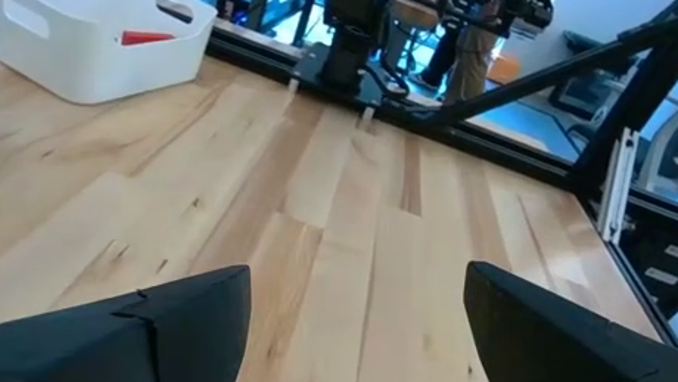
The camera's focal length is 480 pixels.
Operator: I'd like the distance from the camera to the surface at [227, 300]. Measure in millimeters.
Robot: 87
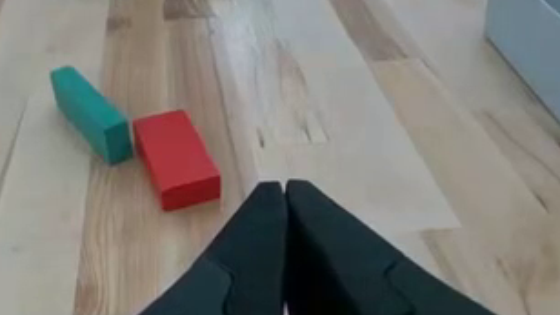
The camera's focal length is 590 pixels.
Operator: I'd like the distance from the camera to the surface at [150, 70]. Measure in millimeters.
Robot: 383
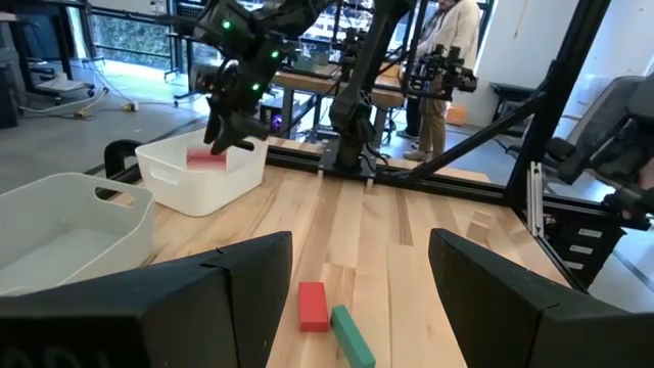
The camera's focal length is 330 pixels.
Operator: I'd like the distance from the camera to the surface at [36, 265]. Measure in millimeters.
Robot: 374
